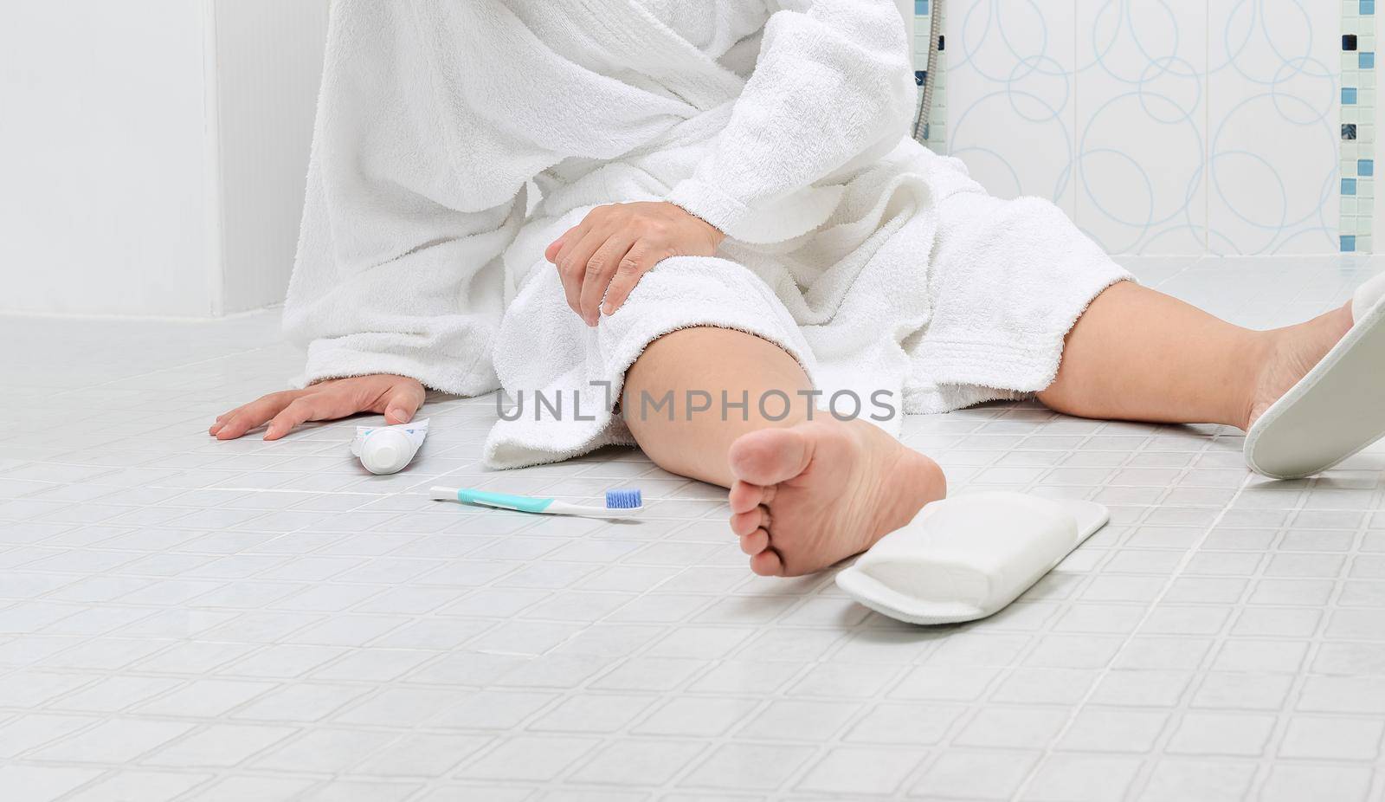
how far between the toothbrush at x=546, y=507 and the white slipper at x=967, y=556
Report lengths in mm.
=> 456
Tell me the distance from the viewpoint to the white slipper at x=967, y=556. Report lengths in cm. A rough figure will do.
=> 155
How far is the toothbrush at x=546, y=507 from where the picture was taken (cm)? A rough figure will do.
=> 187
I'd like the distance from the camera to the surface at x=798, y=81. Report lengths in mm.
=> 2158
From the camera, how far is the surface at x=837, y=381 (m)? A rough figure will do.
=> 2.20
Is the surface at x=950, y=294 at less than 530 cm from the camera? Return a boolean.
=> true
